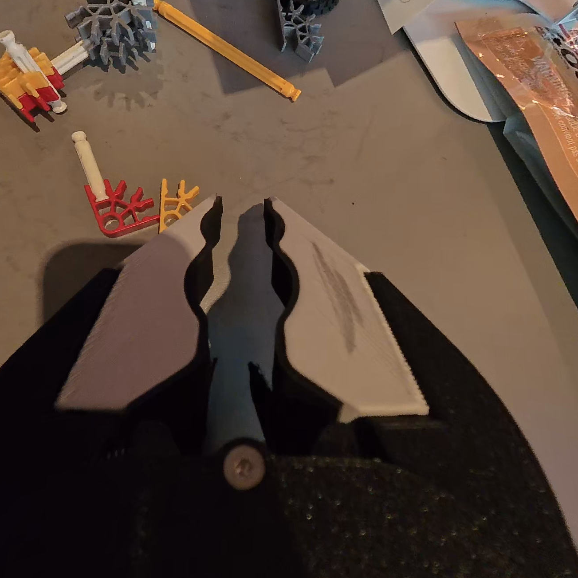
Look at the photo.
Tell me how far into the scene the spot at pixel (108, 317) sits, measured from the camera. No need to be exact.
8 cm.
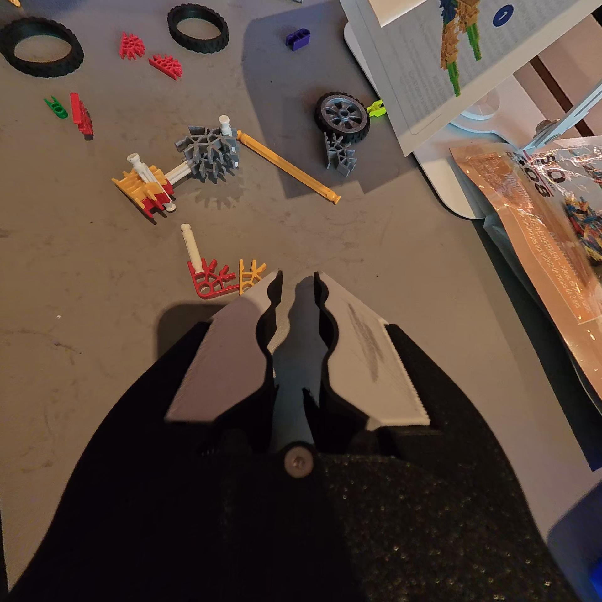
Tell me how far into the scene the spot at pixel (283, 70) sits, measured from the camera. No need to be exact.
21 cm.
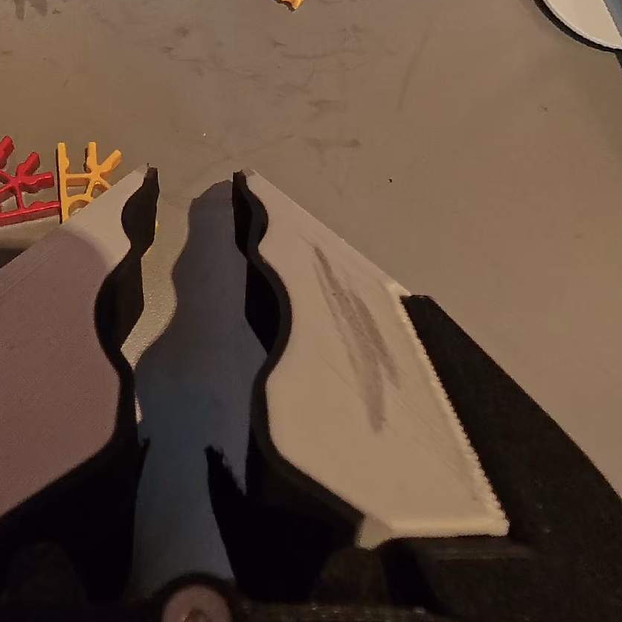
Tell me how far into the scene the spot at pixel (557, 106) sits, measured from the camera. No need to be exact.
20 cm.
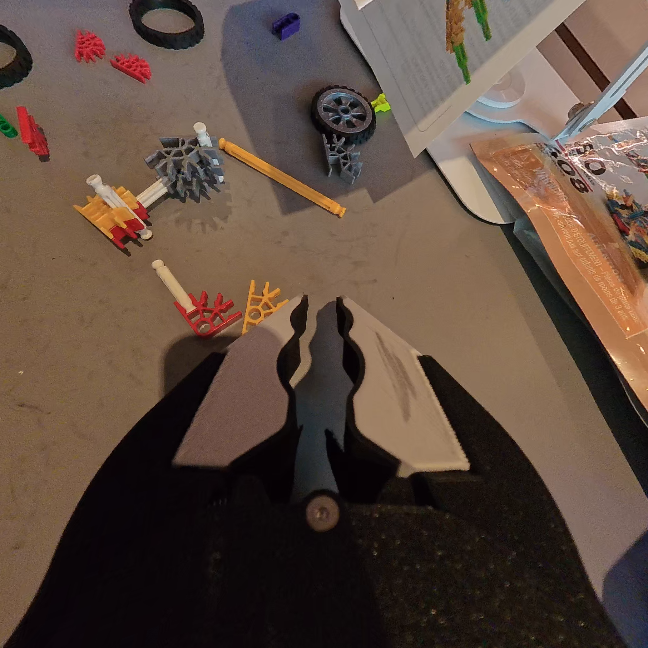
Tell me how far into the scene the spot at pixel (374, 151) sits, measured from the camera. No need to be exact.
20 cm.
